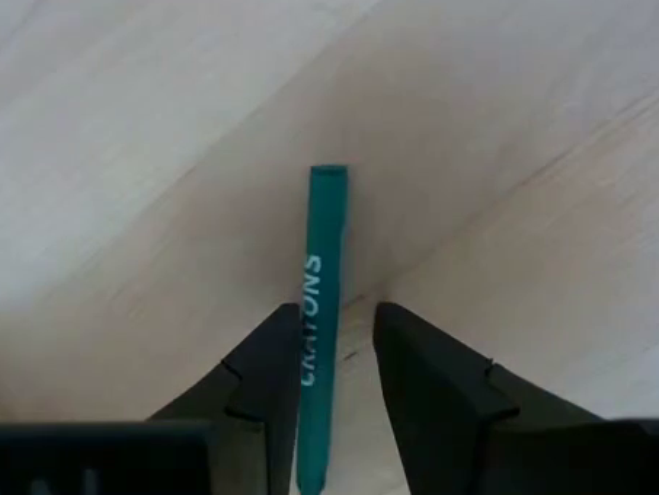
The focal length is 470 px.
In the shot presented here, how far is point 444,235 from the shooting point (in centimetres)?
10.0

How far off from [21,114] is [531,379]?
0.420 ft

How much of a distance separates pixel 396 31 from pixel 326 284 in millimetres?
52

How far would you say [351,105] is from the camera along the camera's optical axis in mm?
94

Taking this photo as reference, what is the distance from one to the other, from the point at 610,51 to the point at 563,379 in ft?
0.219

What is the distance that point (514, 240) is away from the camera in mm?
99

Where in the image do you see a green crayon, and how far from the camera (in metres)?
(313, 322), 0.102 metres

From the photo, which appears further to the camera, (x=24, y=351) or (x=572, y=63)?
(x=24, y=351)

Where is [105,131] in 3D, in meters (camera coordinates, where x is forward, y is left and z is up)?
(0.099, 0.049, 0.025)

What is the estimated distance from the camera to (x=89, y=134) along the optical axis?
99 millimetres

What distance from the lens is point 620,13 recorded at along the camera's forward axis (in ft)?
0.285

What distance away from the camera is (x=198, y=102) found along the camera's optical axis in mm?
96

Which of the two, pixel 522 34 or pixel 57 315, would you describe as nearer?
pixel 522 34

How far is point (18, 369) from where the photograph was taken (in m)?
0.118

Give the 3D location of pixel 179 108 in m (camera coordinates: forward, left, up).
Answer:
(0.097, 0.032, 0.029)

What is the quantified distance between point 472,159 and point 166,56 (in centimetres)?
6.5

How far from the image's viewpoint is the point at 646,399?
10.7 centimetres
